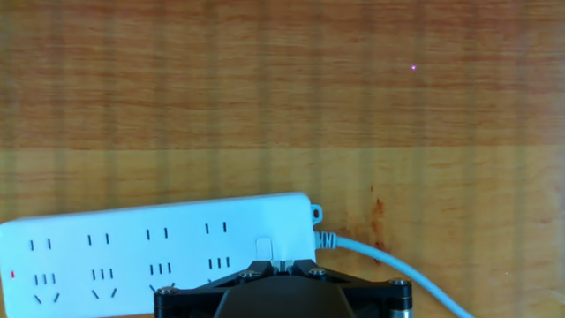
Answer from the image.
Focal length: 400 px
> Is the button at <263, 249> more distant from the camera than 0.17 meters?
Yes.
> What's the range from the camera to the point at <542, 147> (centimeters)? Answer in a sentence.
Seen from the camera, the point at <542, 147> lies at a depth of 31.2 centimeters.
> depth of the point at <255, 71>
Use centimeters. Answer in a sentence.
Along the camera's viewing axis, the point at <255, 71> is 31.0 centimeters out.
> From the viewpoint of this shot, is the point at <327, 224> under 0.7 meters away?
Yes.
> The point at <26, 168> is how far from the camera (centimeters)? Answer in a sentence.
In this image, the depth of the point at <26, 168> is roughly 31.3 centimeters.
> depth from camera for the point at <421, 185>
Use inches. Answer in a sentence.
Relative to the camera, the point at <421, 185> sits at a depth of 12.3 inches.
